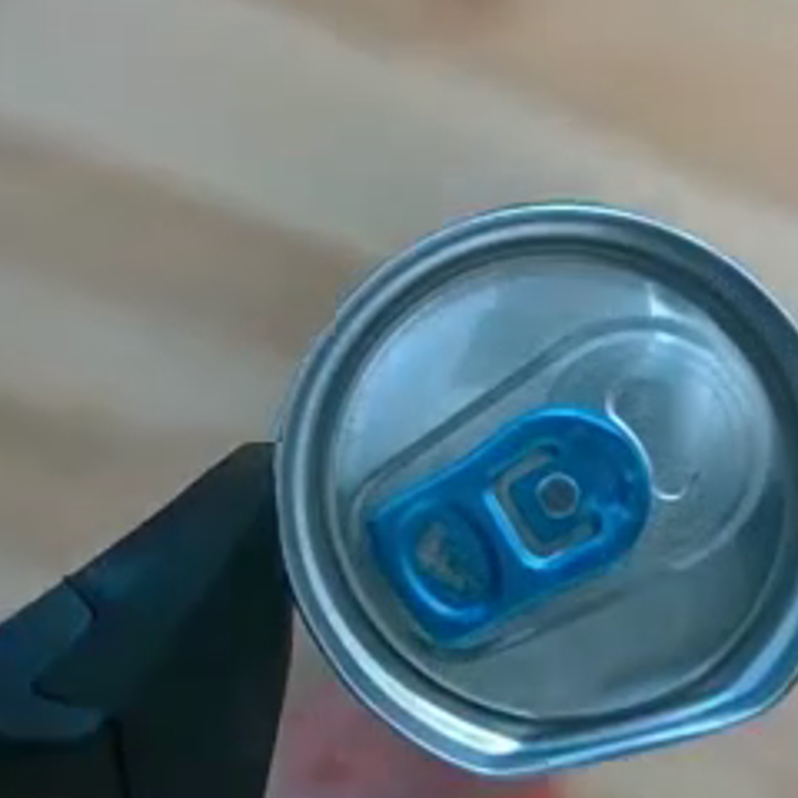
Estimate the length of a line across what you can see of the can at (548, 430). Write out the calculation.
True size ≈ 4.9 cm
Edge pixels: (495, 215), (629, 753)
Apparent size = √((629 - 495)² + (753 - 215)²) = 554 px
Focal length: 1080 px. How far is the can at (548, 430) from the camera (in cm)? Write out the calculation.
Distance = focal length · true size / apparent size = 1080 · 4.9 / 554 = 9.6 cm
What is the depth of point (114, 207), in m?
0.241
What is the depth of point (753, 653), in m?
0.094
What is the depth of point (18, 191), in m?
0.241
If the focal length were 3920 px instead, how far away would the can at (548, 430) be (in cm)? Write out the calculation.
Distance = focal length · true size / apparent size = 3920 · 4.9 / 554 = 34.7 cm
